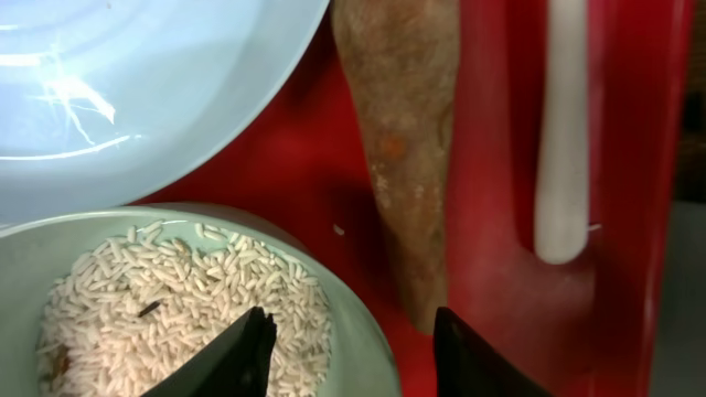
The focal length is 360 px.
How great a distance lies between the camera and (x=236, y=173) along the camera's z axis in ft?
0.368

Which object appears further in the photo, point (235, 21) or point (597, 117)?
point (597, 117)

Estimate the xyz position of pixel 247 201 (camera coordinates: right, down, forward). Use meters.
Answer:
(-0.034, 0.000, 0.115)

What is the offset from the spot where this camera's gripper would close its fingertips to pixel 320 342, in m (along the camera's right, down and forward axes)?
(-0.009, 0.011, 0.017)

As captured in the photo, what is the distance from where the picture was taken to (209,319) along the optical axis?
0.340 feet

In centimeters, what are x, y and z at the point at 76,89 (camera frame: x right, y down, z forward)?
(-7.6, -3.0, 9.7)

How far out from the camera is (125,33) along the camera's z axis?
0.095 meters

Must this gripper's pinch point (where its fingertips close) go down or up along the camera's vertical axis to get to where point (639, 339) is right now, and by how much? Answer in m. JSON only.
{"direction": "down", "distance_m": 0.026}

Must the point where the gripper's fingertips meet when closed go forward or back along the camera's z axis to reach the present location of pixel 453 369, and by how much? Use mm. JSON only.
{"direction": "back", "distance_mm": 19}

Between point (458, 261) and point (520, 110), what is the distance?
0.059 meters

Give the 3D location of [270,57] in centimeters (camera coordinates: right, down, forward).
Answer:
(-2.1, -3.6, 9.0)

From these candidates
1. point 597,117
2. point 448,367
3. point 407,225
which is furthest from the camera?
point 597,117

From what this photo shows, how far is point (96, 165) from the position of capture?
99mm

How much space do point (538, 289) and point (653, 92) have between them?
82 mm

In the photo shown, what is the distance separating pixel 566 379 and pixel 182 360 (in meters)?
0.166

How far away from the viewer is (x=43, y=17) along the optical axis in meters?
0.092

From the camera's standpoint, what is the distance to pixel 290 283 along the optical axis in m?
0.106

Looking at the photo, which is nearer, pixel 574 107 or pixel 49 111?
pixel 49 111

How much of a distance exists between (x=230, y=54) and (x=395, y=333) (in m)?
0.113

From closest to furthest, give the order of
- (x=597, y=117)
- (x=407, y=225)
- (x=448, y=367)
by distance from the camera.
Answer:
(x=448, y=367) → (x=407, y=225) → (x=597, y=117)

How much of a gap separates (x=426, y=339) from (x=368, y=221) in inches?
2.26

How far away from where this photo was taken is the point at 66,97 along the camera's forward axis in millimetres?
97

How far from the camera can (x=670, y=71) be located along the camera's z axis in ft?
0.373

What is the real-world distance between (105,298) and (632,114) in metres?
0.179

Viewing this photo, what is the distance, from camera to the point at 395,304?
0.136 metres

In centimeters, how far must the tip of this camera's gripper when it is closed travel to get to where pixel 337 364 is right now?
2.6

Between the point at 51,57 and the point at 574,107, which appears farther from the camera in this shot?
the point at 574,107
